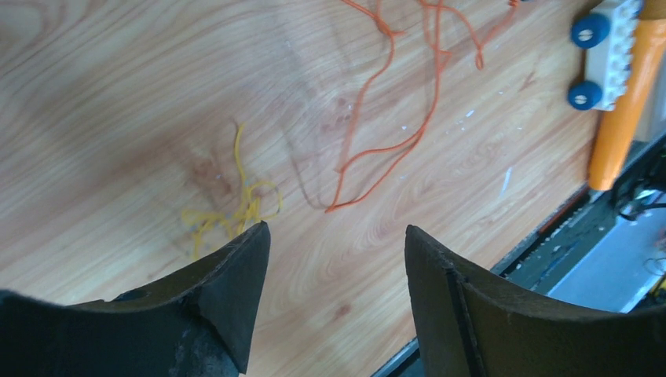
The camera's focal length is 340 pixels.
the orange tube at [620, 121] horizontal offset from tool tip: Right by 31.3 centimetres
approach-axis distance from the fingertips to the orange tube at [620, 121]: 21.6 centimetres
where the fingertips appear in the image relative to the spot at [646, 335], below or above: Above
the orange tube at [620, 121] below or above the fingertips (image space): Above
